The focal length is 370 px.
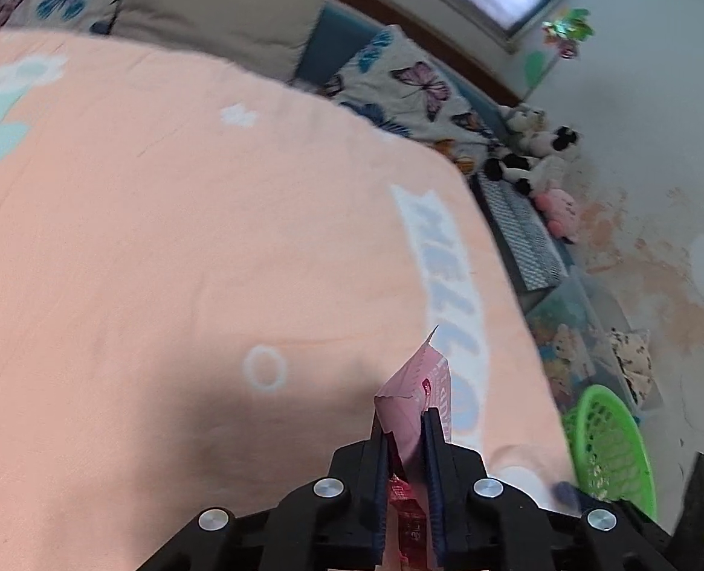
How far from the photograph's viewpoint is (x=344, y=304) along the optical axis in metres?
0.257

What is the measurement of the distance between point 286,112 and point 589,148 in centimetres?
125.7

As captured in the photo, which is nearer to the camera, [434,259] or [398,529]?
[398,529]

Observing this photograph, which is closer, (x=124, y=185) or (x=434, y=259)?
(x=124, y=185)

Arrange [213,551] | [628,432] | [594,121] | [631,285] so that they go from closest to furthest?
[213,551] → [628,432] → [631,285] → [594,121]

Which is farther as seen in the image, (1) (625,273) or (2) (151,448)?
(1) (625,273)

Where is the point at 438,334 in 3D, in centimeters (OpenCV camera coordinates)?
(7.0, 3.9, 29.5)

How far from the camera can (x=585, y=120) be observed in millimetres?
1158

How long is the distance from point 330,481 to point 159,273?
0.548 ft

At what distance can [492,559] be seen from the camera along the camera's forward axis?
0.054 metres

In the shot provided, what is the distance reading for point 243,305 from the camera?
0.213 meters

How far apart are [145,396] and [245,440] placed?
5.3 cm

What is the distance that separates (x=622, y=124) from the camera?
1011 mm

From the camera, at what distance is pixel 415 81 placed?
3.256ft

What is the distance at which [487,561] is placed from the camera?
5.5 cm

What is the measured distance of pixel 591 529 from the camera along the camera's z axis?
50 millimetres

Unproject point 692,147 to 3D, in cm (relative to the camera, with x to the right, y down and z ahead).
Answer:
(106.4, -50.0, 76.1)

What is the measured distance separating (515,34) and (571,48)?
71.6 centimetres

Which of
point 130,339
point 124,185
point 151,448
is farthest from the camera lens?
point 124,185

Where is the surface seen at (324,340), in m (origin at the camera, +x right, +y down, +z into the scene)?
(-0.017, 0.034, 0.229)

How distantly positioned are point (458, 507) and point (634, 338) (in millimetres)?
975

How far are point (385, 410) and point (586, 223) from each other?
4.310ft

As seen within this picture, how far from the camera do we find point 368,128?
1.543ft
